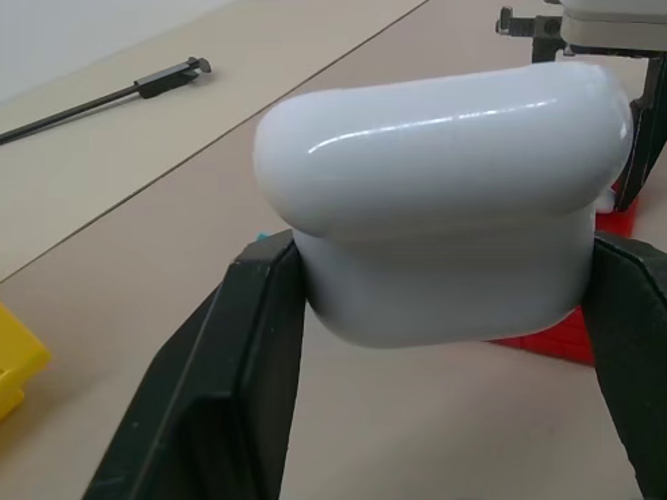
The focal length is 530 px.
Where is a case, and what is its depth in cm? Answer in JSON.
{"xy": [446, 218], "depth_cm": 7.1}
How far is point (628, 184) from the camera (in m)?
0.237
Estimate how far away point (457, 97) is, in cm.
7.0
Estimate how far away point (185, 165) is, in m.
0.376
